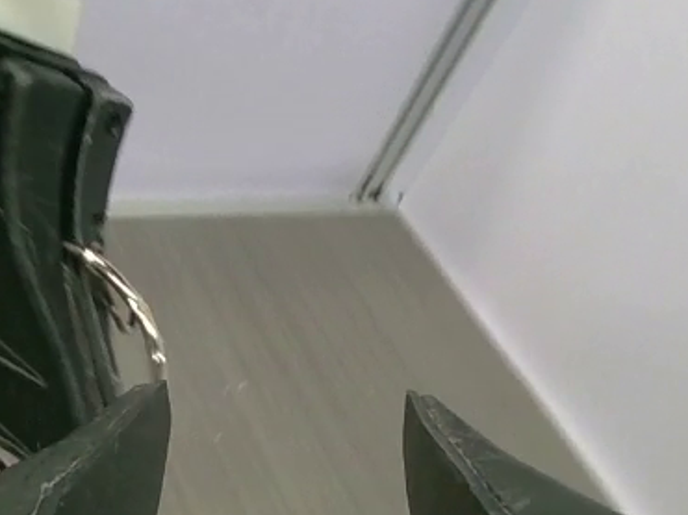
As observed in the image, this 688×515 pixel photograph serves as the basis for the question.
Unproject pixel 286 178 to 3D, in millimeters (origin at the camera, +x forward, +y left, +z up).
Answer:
(1000, 80, 105)

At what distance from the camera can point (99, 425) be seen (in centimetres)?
11.4

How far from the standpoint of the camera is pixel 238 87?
847 millimetres

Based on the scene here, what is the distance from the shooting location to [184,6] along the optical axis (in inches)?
29.17

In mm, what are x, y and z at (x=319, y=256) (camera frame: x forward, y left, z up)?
(904, 31, 0)

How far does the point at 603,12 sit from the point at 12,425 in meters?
0.783

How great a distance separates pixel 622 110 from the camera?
0.806m

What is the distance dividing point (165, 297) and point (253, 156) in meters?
0.272

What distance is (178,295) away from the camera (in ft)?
2.458

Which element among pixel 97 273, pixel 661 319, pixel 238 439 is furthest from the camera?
pixel 661 319

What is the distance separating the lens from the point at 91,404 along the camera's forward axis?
200mm

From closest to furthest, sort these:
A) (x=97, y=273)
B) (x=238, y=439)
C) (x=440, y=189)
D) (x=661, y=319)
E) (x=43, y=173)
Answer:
(x=43, y=173)
(x=97, y=273)
(x=238, y=439)
(x=661, y=319)
(x=440, y=189)

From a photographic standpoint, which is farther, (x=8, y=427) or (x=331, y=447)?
(x=331, y=447)

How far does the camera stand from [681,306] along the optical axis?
76.1 cm

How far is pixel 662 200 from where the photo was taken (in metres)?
0.775

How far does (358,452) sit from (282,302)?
198 millimetres

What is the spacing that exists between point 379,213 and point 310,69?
24.2 centimetres

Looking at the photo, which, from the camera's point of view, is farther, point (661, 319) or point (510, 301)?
point (510, 301)

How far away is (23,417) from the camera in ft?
0.665

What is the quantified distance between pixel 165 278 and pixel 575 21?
1.747 ft

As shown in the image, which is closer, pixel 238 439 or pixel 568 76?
pixel 238 439

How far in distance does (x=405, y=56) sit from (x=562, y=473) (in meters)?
0.535

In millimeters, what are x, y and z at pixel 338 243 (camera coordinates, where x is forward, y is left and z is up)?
(940, 8, 16)
